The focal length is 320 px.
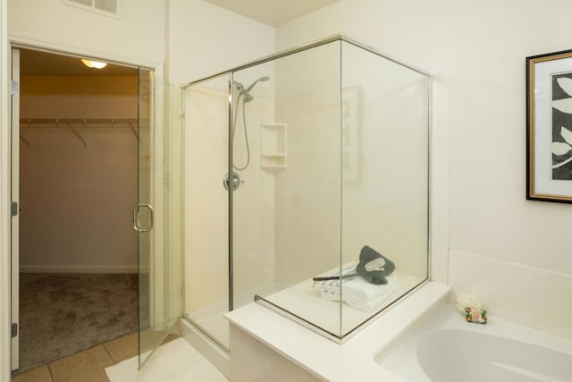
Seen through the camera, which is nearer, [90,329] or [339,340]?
[339,340]

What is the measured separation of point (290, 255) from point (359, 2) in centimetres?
190

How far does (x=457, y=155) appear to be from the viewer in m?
1.93

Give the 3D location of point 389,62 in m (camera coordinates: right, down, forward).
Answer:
(0.59, -0.73, 1.84)

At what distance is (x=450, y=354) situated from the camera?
1723mm

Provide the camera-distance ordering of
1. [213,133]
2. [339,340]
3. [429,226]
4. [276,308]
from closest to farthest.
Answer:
1. [339,340]
2. [276,308]
3. [429,226]
4. [213,133]

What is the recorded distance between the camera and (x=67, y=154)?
12.9ft

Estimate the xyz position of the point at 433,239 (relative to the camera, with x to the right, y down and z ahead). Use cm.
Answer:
(95, 31, 207)

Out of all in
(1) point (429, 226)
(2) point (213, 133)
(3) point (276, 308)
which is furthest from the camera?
(2) point (213, 133)

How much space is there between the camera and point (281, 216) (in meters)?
2.23

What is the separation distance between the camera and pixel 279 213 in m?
2.24

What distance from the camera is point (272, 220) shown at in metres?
2.28

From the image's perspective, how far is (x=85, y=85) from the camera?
3.96 metres

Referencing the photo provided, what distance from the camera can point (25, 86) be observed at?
3.88m

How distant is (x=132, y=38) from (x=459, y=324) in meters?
2.77

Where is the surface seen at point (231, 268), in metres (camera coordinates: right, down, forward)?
(-0.37, 0.54, 2.23)

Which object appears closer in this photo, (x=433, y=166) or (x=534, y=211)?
(x=534, y=211)

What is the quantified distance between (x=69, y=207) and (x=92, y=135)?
935mm

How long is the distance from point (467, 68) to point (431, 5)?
48 cm

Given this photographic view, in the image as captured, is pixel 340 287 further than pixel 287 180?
No

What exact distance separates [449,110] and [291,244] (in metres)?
1.29

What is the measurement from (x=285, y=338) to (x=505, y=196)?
55.1 inches

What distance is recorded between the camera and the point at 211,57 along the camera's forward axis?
261cm
